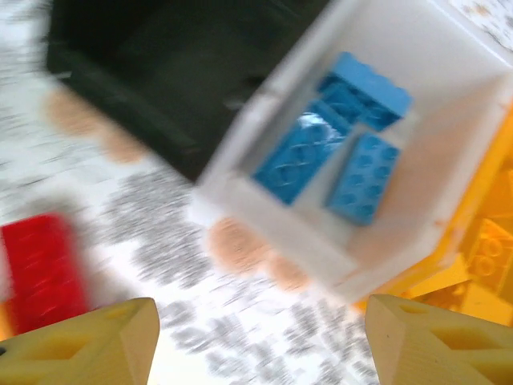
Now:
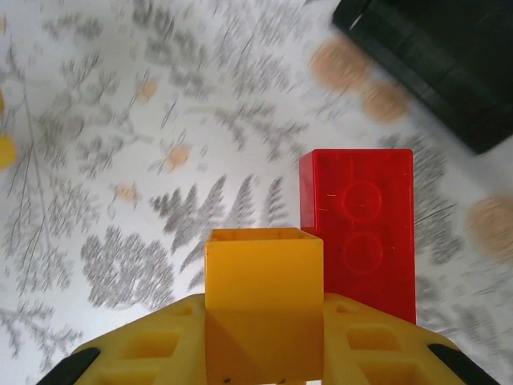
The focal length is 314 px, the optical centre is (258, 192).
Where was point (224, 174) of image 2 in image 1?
out of view
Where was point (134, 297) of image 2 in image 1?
out of view
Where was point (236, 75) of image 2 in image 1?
out of view
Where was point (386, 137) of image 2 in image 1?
[128, 177]
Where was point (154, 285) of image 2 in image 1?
out of view
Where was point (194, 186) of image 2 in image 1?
out of view
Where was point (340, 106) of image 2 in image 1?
[78, 151]
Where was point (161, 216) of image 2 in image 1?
out of view
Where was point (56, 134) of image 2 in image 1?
out of view
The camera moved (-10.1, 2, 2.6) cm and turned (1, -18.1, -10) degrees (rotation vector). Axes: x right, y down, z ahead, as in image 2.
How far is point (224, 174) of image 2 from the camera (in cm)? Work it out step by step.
In image 1: out of view, so can't triangulate
Depth by eye ≈ 21.3 cm
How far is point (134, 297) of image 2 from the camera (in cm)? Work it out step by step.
In image 1: out of view, so can't triangulate
Depth by eye ≈ 20.3 cm
